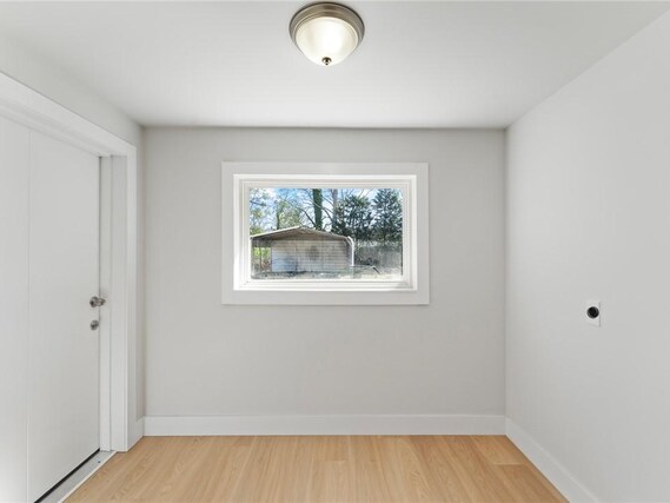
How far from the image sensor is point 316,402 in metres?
2.78

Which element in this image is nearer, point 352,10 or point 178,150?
point 352,10

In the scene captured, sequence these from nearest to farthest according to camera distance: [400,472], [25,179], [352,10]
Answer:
1. [352,10]
2. [25,179]
3. [400,472]

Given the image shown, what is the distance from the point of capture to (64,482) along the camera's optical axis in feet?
7.11

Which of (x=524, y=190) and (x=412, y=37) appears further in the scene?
(x=524, y=190)

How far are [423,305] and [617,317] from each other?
1249mm

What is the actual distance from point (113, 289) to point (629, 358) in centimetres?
288

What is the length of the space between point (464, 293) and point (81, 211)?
8.59 ft

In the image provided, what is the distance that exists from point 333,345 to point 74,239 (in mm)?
1803

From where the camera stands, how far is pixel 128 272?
250 cm

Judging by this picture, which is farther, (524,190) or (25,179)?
(524,190)

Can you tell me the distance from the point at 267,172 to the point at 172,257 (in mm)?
934

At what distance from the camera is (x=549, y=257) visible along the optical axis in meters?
2.26

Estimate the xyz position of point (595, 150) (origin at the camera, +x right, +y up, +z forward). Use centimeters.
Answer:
(129, 50, 187)

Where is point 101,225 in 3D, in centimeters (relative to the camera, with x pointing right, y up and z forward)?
(-153, 17, 247)

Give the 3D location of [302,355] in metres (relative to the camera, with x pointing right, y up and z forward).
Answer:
(-0.24, -0.76, 2.78)

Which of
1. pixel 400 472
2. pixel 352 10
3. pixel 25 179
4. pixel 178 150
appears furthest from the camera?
pixel 178 150

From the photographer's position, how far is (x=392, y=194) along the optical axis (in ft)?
9.79

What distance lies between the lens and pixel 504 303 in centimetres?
280

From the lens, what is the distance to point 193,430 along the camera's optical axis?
2.75 m

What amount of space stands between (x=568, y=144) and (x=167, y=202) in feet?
8.54

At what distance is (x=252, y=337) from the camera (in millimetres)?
2772

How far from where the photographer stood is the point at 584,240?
6.40ft
